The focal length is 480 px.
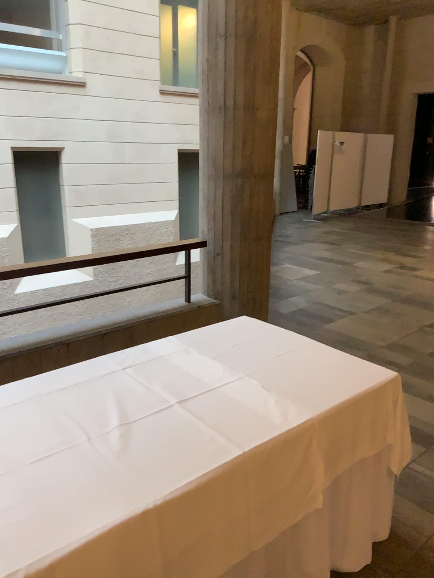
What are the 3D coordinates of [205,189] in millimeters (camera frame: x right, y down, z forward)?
(-72, -640, 3309)

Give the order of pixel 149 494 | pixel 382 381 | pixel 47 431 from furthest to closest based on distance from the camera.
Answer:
pixel 382 381 > pixel 47 431 > pixel 149 494

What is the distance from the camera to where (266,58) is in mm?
3129

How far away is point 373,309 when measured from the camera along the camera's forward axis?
4.70 m

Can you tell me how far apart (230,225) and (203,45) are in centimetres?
116

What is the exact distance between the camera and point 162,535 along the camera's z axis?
117 cm

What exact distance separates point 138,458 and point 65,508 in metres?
0.23

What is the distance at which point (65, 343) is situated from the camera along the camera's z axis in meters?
2.84

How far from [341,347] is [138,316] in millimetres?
1702

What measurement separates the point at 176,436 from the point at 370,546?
114cm

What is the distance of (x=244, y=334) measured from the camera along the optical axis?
2.17 m

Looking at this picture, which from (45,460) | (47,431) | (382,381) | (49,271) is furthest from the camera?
(49,271)

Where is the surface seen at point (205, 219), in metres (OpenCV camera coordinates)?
(-0.07, -0.45, 3.37)

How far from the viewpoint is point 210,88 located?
122 inches

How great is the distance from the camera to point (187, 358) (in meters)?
1.94

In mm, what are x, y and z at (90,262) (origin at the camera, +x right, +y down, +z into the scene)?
(-725, -120, 2777)

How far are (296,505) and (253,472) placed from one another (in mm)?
269

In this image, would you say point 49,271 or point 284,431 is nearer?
point 284,431

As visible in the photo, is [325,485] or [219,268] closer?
[325,485]

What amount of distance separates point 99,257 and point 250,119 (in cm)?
134

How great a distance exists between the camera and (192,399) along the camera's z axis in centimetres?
163

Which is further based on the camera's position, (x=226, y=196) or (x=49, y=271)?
(x=226, y=196)

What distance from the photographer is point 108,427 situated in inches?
57.2
